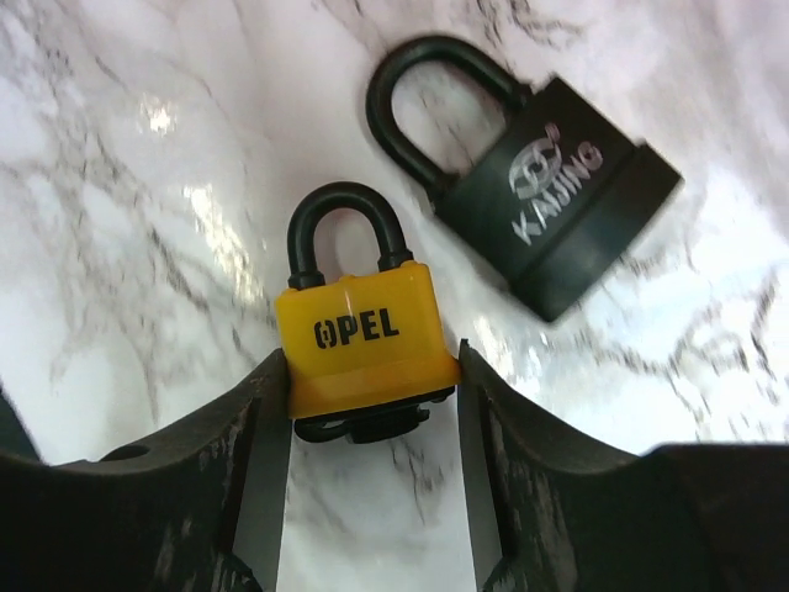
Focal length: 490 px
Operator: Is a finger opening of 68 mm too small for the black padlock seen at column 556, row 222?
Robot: No.
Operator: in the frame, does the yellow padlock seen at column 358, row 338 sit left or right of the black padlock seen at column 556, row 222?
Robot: left
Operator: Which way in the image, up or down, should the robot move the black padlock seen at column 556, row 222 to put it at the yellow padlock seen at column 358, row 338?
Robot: down
